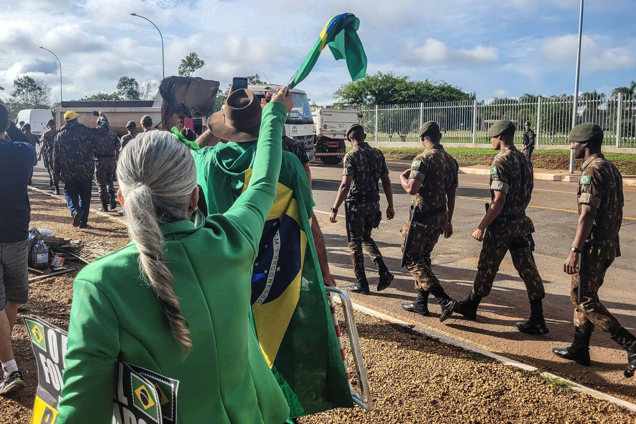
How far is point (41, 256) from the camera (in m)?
6.398
